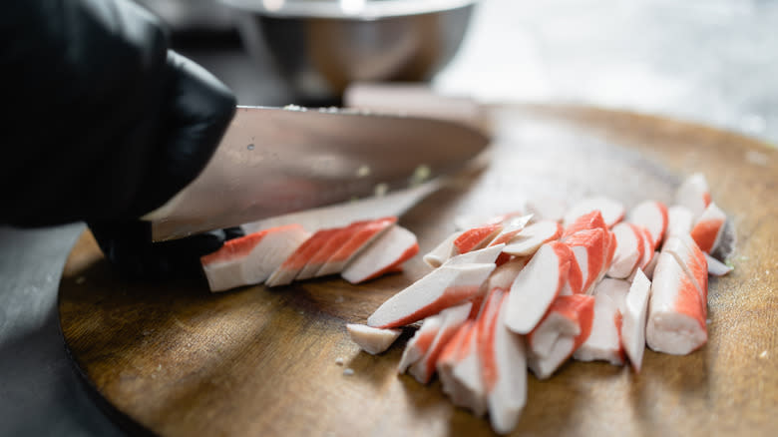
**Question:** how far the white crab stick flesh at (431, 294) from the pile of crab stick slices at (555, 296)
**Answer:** 1.9 inches.

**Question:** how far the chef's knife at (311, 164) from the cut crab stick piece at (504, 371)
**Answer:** 6.2 inches.

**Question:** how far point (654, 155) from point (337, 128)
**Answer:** 8.0 inches.

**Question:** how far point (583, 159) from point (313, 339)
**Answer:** 8.8 inches.

